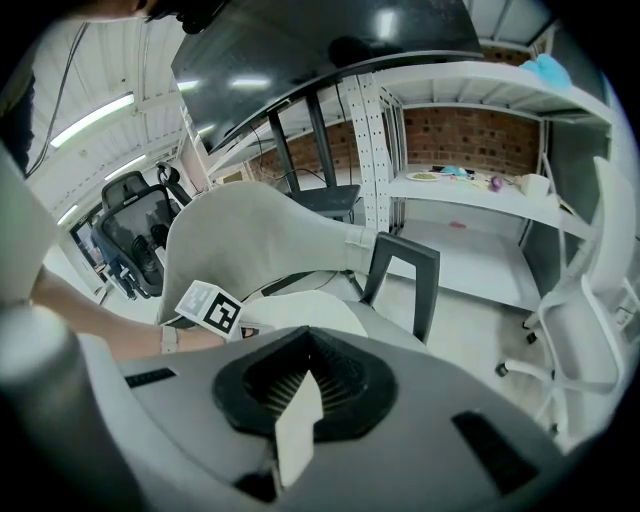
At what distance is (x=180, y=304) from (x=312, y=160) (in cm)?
156.6

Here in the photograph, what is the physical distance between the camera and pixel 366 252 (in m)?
0.277

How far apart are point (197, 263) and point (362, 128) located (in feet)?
2.208

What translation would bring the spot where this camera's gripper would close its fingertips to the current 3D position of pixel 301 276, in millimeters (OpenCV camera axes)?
(-75, 90, 980)

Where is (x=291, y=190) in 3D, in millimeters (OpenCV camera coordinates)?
(-107, -333, 721)

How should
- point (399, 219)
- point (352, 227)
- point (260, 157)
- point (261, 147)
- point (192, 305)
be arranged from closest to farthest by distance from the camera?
point (192, 305)
point (352, 227)
point (399, 219)
point (261, 147)
point (260, 157)

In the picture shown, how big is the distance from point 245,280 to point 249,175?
7.388 feet

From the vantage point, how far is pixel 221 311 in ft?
0.673

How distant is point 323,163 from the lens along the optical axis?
575mm

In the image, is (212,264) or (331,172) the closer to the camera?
(212,264)

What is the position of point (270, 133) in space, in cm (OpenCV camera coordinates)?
(-26.8, -78.3, 78.7)

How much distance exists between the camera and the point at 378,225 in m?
0.658

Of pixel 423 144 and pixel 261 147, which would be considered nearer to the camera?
pixel 423 144

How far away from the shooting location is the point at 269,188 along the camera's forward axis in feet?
1.012

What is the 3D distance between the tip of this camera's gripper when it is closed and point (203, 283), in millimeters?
205

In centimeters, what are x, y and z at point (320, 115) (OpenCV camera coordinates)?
(3.0, -54.1, 45.5)

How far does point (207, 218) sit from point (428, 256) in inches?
16.45

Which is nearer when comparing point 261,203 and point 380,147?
point 261,203

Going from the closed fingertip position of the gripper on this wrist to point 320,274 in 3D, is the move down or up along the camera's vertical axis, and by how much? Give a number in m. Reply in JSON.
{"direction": "down", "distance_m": 0.073}

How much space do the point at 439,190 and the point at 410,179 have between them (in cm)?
13.4

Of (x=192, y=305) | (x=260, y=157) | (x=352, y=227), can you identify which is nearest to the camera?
(x=192, y=305)

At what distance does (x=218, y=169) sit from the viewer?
1419 millimetres

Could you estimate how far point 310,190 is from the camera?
662mm

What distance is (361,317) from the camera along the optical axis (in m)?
0.326

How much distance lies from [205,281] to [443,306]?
1.006 m

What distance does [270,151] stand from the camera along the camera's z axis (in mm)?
1539

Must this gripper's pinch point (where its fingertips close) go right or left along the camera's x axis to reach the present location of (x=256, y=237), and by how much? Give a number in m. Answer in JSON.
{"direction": "left", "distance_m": 0.123}
